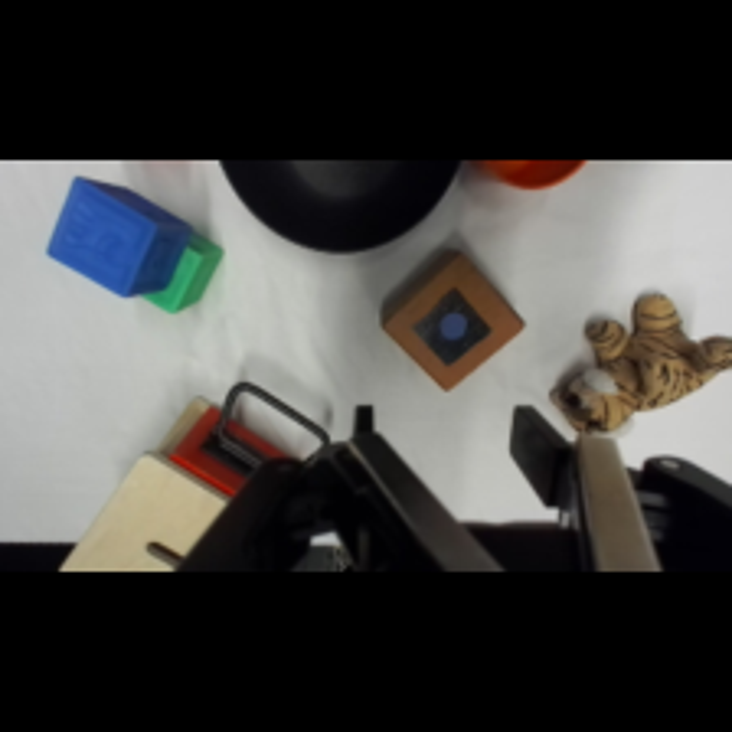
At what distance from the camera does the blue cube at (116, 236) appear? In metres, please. approx. 0.253 metres
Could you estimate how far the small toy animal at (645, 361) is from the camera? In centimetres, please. approx. 31.7 centimetres
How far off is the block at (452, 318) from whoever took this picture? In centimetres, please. approx. 33.1 centimetres
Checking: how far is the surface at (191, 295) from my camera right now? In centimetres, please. approx. 33.5 centimetres
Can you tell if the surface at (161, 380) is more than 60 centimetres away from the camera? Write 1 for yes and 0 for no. 0
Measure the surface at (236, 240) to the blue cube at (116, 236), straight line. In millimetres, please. approx. 112 millimetres
